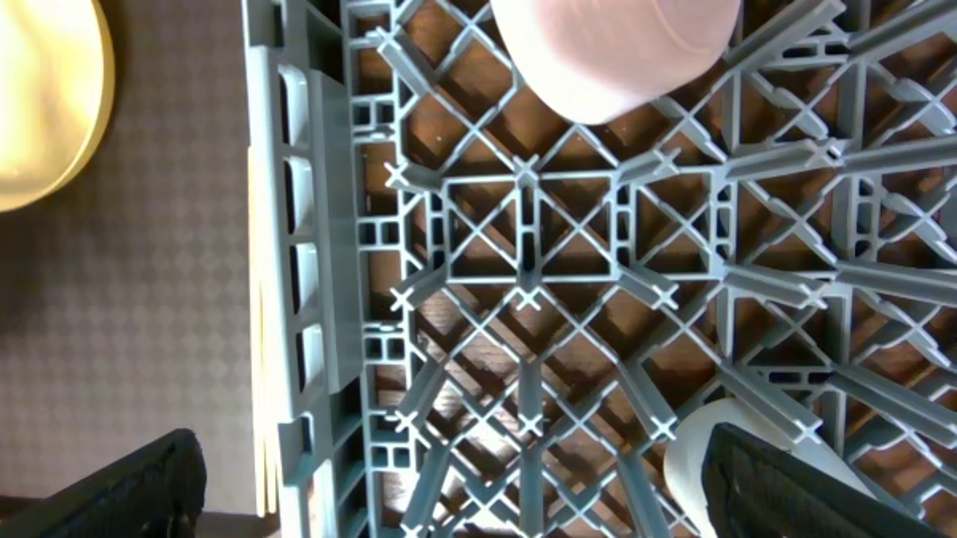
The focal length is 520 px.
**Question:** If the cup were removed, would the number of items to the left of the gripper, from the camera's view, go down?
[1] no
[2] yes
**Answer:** [1]

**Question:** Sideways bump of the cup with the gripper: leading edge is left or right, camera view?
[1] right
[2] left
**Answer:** [1]

